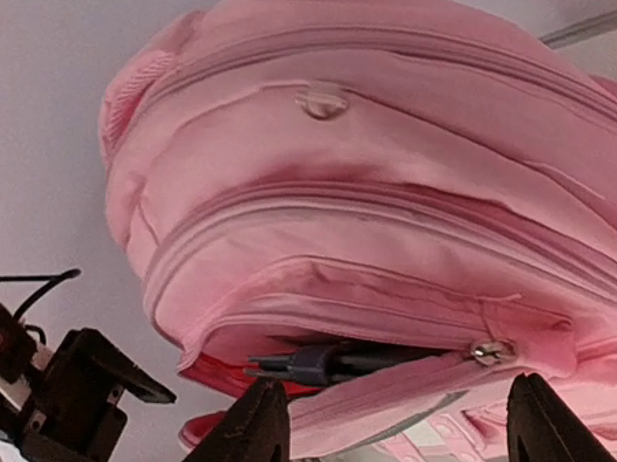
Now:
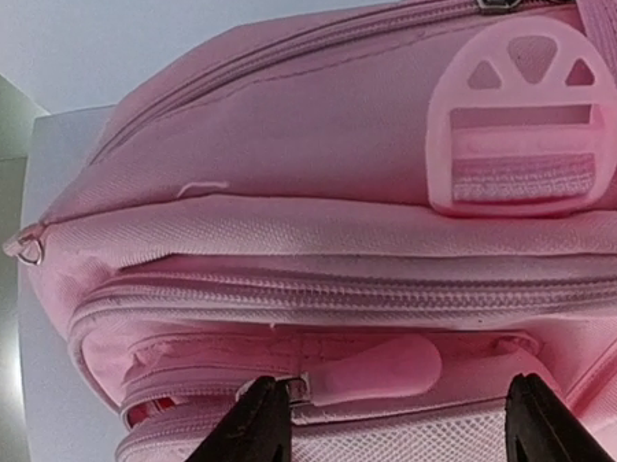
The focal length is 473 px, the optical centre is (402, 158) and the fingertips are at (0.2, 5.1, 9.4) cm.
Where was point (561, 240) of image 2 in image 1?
out of view
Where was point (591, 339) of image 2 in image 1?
[595, 334]
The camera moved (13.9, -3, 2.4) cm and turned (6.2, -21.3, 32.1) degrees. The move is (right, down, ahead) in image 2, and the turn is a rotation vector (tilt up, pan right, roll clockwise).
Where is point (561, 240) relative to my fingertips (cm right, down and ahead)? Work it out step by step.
Same point in image 1: out of view, so can't triangulate
Estimated depth ≈ 8.7 cm
Right of the camera = (x − centre x) × depth / focal length = (561 − 402) × 8.7 / 473 = 2.9 cm
Down from the camera = (y − centre y) × depth / focal length = (240 − 158) × 8.7 / 473 = 1.5 cm
Offset = (right, down, depth) − fingertips = (2.9, 1.5, 8.7) − (0.2, 5.1, 9.4) = (2.7, -3.6, -0.7) cm
Between the fingers? no
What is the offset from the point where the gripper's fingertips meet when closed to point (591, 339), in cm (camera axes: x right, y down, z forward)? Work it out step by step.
Same point in image 1: (595, 334)
Lens distortion: too large to triangulate
Estimated depth ≈ 11.5 cm
Right of the camera ≈ 5.1 cm
Down from the camera ≈ 4.9 cm
Offset = (right, down, depth) − fingertips = (5.1, 4.9, 11.5) − (0.2, 5.1, 9.4) = (4.9, -0.2, 2.1) cm
Between the fingers? no
